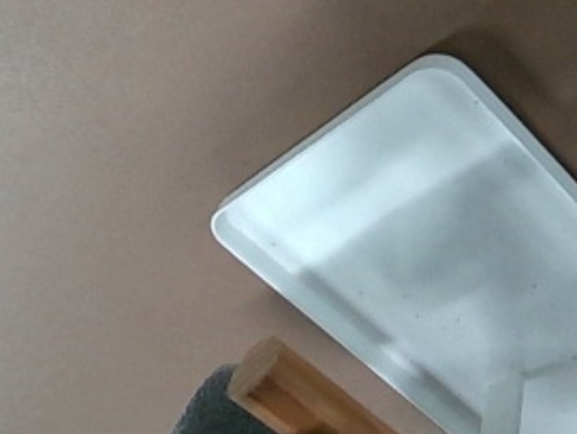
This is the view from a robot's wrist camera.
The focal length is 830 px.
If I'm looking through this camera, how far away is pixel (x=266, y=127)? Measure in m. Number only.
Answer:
0.25
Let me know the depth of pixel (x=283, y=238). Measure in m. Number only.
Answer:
0.27
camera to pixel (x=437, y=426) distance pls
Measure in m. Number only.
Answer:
0.32
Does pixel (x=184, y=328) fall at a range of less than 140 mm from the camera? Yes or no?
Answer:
no
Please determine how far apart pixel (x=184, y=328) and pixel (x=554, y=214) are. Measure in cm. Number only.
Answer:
15
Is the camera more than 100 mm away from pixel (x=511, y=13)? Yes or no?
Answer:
yes
